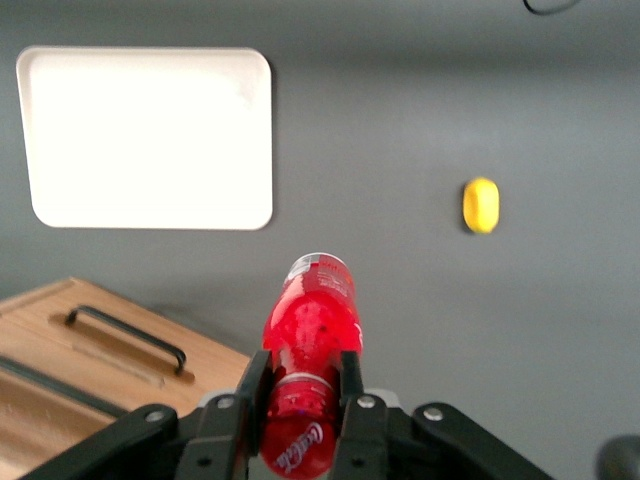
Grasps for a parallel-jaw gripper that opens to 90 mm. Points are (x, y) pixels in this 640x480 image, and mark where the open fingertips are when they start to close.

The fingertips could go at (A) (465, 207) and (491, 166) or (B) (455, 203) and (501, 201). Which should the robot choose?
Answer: B

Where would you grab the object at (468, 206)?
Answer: [[456, 203], [500, 205]]

